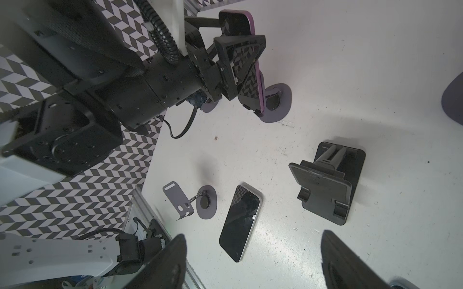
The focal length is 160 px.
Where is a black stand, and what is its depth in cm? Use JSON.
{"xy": [327, 179], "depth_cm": 16.8}
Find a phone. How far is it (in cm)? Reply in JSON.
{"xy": [246, 201], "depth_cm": 34.9}
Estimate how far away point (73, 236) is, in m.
0.594
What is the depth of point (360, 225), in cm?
24.0
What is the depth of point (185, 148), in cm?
52.7
